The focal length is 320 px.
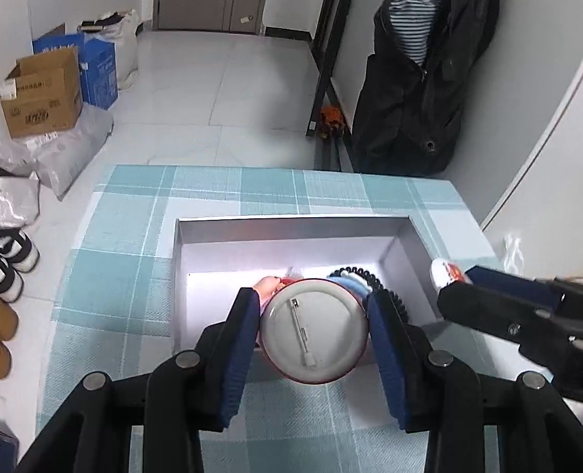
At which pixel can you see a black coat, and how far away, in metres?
(426, 73), 0.441 metres

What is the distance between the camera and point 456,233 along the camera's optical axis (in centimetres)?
33.4

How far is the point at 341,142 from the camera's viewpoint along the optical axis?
1119 mm

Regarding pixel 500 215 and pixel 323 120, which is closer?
pixel 500 215

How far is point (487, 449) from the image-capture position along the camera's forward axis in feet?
0.58

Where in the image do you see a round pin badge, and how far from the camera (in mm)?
(312, 342), 115 mm

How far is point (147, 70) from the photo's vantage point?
1407 mm

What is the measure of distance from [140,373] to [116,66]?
4.601ft

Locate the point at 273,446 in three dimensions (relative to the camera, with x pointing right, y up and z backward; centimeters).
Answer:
(-1.4, -13.5, -17.5)

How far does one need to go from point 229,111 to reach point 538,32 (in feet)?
3.75

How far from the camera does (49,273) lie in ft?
2.09

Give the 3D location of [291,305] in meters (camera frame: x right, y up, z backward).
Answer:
(0.000, -0.026, -0.121)

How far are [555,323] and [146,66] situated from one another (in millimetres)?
1883

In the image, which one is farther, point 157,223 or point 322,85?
point 322,85

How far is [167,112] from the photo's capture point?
1164 millimetres

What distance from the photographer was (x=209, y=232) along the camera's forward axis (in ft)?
0.72

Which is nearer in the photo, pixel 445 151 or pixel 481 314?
pixel 481 314

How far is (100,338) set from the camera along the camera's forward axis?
0.649 feet

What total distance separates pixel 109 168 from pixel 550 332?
388 millimetres

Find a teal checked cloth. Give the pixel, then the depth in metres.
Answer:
(312, 438), 0.181 metres

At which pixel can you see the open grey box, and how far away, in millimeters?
(291, 224), 232 millimeters
